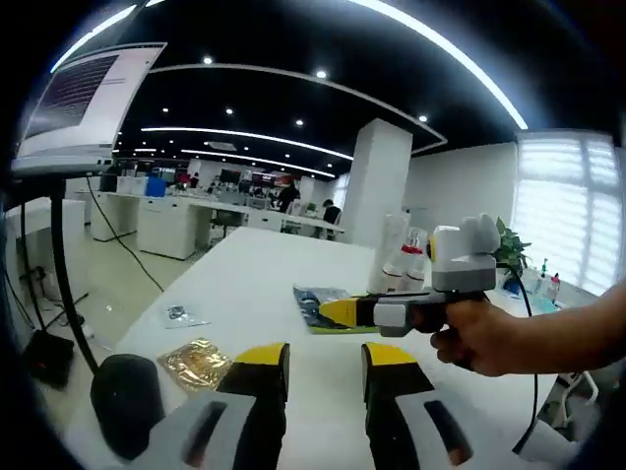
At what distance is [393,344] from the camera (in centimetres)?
23.7

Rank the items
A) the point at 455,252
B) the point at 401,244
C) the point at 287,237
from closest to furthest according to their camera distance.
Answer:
the point at 455,252
the point at 401,244
the point at 287,237

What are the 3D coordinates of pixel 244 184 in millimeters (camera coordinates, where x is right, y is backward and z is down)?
(-1654, -4753, -1221)

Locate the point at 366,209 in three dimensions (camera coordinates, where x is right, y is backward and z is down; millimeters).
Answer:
(730, -2772, -354)

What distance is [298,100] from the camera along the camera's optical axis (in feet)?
9.47

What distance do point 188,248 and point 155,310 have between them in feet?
8.19

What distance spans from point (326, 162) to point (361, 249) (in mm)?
4597

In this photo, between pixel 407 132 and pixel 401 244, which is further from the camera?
pixel 407 132

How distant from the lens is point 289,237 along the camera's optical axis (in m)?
0.97

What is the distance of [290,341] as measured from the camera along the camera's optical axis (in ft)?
0.71

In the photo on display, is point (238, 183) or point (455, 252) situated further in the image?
point (238, 183)

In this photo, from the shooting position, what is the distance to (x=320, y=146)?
4.55m

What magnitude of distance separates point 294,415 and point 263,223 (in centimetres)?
234.3

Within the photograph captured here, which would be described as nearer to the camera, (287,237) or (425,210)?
(287,237)

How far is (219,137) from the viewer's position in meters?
4.62

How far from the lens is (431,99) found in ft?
6.26

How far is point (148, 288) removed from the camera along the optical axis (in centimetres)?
135.1

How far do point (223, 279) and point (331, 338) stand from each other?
22.1 cm

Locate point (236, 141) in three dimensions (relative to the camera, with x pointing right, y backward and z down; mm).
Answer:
(-2013, -4828, -2467)

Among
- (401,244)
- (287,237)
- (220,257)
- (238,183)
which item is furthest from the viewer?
(238,183)

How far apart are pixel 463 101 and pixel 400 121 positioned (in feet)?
3.86

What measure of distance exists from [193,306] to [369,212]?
2748 millimetres

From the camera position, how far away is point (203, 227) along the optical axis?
272.3cm
